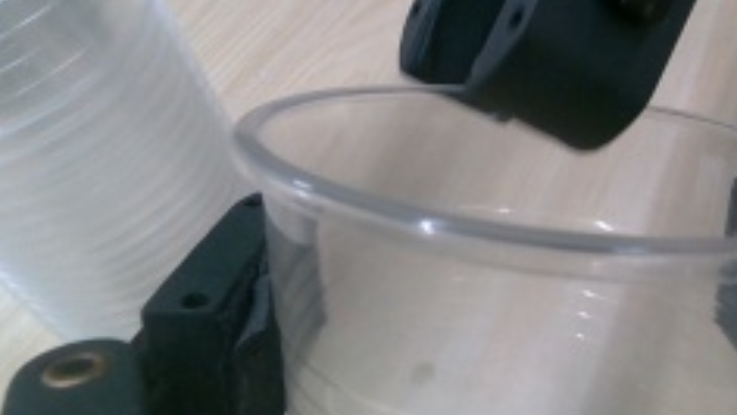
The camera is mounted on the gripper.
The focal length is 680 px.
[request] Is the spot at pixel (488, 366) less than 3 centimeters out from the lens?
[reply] No.
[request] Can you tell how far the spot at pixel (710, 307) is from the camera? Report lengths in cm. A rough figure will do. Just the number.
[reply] 6
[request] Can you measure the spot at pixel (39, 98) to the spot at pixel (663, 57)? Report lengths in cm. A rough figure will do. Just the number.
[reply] 11
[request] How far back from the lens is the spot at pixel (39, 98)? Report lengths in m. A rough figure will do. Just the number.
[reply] 0.14
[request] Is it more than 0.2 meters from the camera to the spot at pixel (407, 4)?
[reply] Yes.
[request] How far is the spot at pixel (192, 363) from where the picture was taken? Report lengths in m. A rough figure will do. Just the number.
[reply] 0.07
